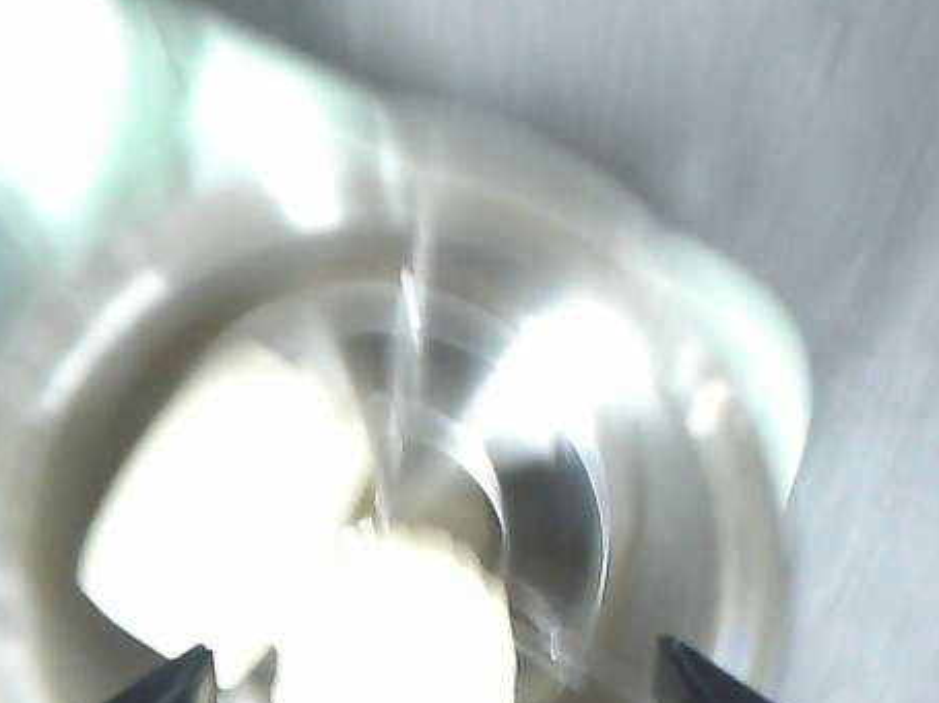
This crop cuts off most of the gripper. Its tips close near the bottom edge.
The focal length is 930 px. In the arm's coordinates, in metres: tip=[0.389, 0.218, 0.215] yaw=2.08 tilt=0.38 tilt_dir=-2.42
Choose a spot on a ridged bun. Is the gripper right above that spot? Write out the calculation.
Ridged bun: pixel (391, 677)
Going straight down, the gripper lands at: (464, 593)
Gap right in the picture ≈ -0.016 m
Gap up in the picture ≈ -0.018 m
Picture right, in the arm's axes = (cos(yaw), sin(yaw)) = (cos(2.08), sin(2.08)) = (-0.487, 0.873)
Picture up, in the arm's axes = (-sin(yaw), cos(yaw)) = (-0.873, -0.487)
Move = gap right · picture right + gap up · picture up = -0.016 · (-0.487, 0.873) + (-0.018) · (-0.873, -0.487) = (0.024, -0.005) m
Goal = tip + move = (0.389, 0.218) + (0.024, -0.005) = (0.413, 0.213) m
Length of the move = √(0.024² + (-0.005)²) = 0.025 m
Lined up (within 0.02 m)? 0.025 ≥ 0.02, so no
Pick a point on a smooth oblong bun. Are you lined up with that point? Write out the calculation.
Smooth oblong bun: pixel (221, 504)
Going straight down, the gripper lands at: (464, 593)
Gap right in the picture ≈ -0.047 m
Gap up in the picture ≈ 0.018 m
Picture right, in the arm's axes = (cos(yaw), sin(yaw)) = (cos(2.08), sin(2.08)) = (-0.487, 0.873)
Picture up, in the arm's axes = (-sin(yaw), cos(yaw)) = (-0.873, -0.487)
Move = gap right · picture right + gap up · picture up = -0.047 · (-0.487, 0.873) + 0.018 · (-0.873, -0.487) = (0.007, -0.050) m
Goal = tip + move = (0.389, 0.218) + (0.007, -0.050) = (0.396, 0.168) m
Length of the move = √(0.007² + (-0.050)²) = 0.050 m
Lined up (within 0.02 m)? 0.050 ≥ 0.02, so no
